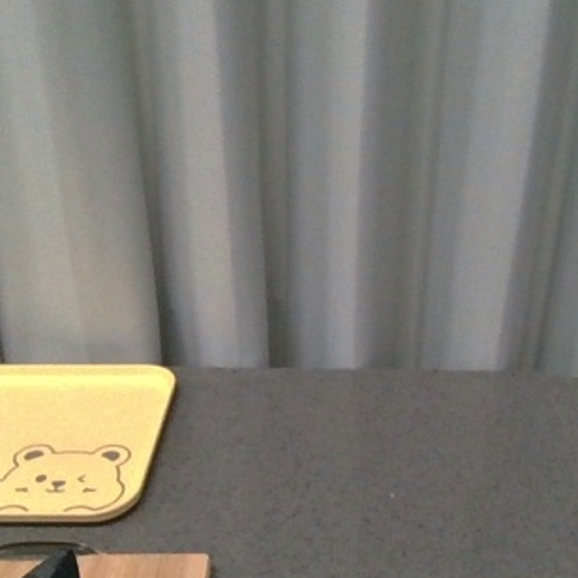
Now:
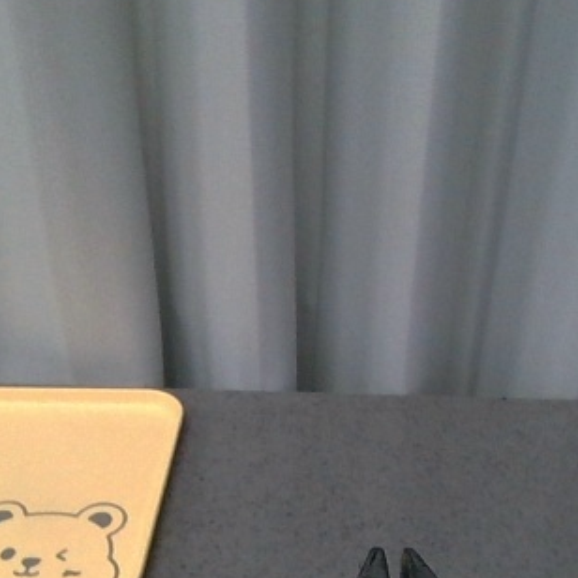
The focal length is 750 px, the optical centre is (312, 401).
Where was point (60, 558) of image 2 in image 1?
[81, 480]
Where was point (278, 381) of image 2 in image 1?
[253, 360]
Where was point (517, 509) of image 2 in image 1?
[433, 447]
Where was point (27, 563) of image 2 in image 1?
[55, 484]
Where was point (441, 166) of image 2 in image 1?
[375, 184]
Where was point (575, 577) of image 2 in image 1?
[470, 490]
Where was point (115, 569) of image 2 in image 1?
[122, 487]
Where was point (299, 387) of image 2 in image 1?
[271, 365]
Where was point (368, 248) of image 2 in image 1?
[322, 250]
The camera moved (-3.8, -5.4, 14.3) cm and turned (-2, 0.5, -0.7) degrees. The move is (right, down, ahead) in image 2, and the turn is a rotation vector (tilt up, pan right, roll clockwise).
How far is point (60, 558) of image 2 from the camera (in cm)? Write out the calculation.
In image 1: (81, 480)
Lens distortion: small
Without the rotation = (81, 480) rotated by (2, -0.5, 0.7) degrees = (74, 451)
Parallax in y = 451 - 558 = -107 px
Pixels from centre = 451 - 401 = 50 px
Depth = (focal length × move down - pixels from centre × move ahead) / parallax = (750 × (-5.4) - 50 × 14.3) / (-107) = (-4050 - 715) / (-107) = -4765 / (-107) = 44.5 cm
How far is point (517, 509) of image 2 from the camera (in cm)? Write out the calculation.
In image 1: (433, 447)
Lens distortion: small
Without the rotation = (433, 447) rotated by (2, -0.5, 0.7) degrees = (426, 422)
Parallax in x = 426 - 517 = -91 px
Pixels from centre = 426 - 312 = 114 px
Depth = (focal length × move right - pixels from centre × move ahead) / parallax = (750 × (-3.8) - 114 × 14.3) / (-91) = (-2850 - 1630.2) / (-91) = -4480.2 / (-91) = 49.2 cm
